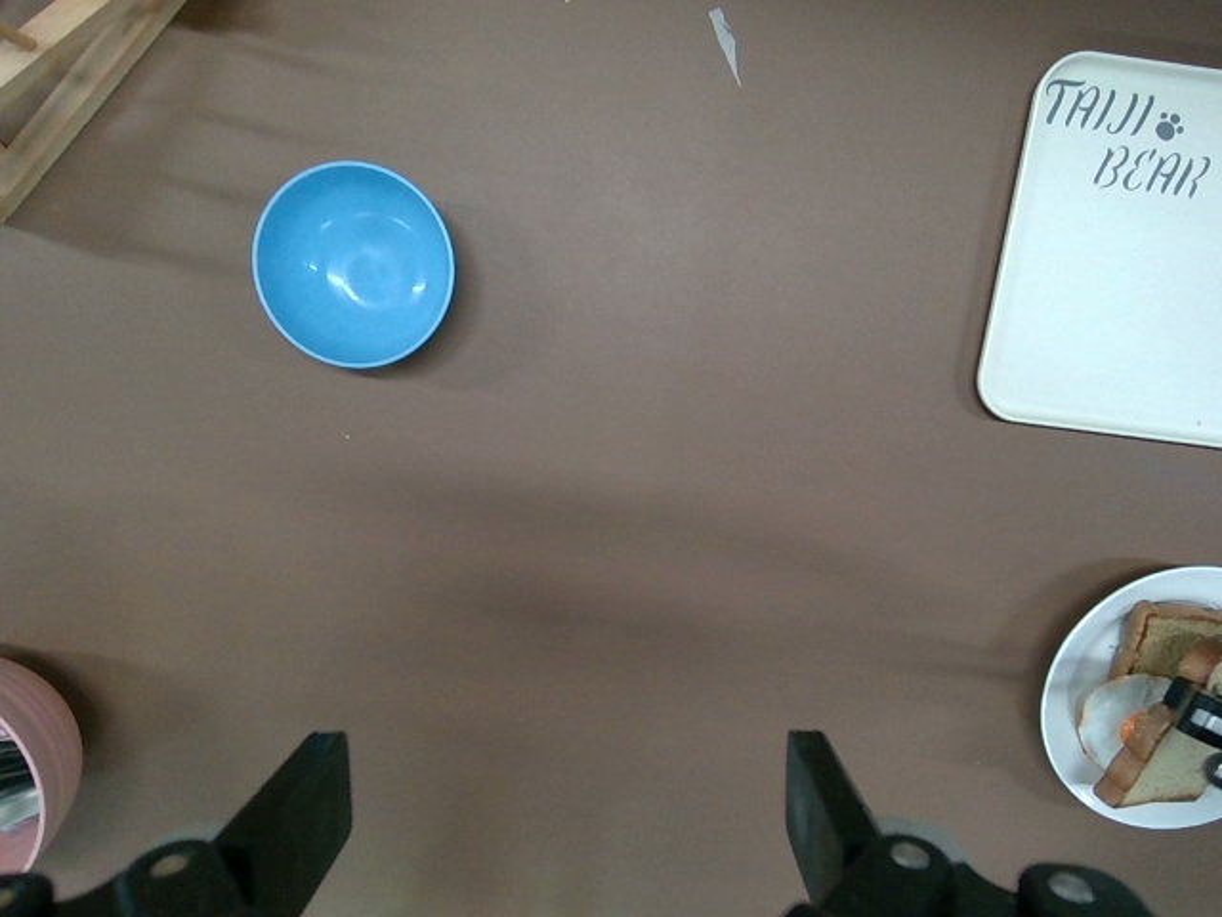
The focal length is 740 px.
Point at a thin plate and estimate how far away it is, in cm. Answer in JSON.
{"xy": [1104, 316], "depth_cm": 55.7}
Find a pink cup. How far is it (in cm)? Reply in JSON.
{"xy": [35, 715], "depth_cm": 53.5}
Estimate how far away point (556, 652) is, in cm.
59.6
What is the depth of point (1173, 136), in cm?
53.5
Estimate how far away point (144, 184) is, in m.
0.530
